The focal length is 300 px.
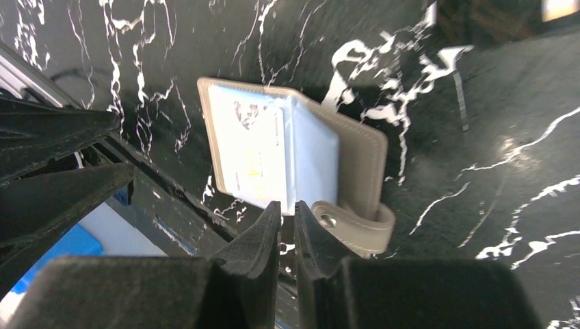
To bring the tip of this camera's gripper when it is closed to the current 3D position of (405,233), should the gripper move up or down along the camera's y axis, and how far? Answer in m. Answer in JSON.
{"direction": "down", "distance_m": 0.026}

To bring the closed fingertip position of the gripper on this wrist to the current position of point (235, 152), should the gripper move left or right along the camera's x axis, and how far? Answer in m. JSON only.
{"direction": "left", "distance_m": 0.041}

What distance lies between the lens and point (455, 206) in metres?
0.177

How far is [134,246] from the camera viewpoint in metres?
0.464

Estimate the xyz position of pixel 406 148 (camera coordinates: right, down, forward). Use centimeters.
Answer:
(6.8, -1.1, 17.4)

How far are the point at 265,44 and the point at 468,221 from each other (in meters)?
0.166

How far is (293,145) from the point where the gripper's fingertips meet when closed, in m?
0.063

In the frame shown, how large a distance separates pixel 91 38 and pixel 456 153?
0.316 meters

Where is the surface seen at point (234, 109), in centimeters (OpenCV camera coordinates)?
(-4.0, -4.1, 21.2)

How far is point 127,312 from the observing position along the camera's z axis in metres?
0.031

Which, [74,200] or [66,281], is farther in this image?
[74,200]

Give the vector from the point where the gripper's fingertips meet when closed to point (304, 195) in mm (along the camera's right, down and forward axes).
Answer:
(11, 0, 62)

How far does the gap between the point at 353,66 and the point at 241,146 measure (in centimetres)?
10.2

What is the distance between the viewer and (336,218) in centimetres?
15.3

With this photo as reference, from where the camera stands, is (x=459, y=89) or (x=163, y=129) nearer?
(x=459, y=89)

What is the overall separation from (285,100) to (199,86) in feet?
0.258

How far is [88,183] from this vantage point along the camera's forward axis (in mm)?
171

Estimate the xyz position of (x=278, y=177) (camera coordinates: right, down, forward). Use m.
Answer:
(-0.009, 0.008, 0.222)

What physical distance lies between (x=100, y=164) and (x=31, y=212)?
0.825ft

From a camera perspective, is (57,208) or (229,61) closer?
(57,208)

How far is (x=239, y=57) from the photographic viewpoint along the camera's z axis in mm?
202

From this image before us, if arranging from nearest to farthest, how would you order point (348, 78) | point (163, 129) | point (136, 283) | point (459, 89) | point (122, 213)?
point (136, 283) < point (459, 89) < point (348, 78) < point (163, 129) < point (122, 213)

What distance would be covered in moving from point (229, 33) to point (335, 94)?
0.272 feet

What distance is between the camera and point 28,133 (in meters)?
0.133

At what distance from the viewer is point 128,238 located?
1.504 ft

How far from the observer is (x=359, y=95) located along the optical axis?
0.569 feet

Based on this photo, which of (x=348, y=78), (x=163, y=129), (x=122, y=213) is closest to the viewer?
(x=348, y=78)
